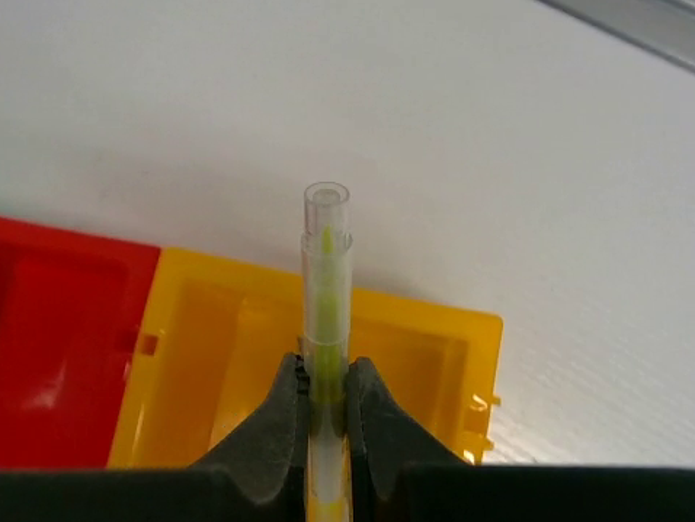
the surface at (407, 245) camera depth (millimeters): 271
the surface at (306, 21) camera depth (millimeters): 300
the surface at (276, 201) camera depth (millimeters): 281
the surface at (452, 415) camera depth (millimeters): 187
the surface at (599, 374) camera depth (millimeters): 252
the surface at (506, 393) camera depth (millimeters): 254
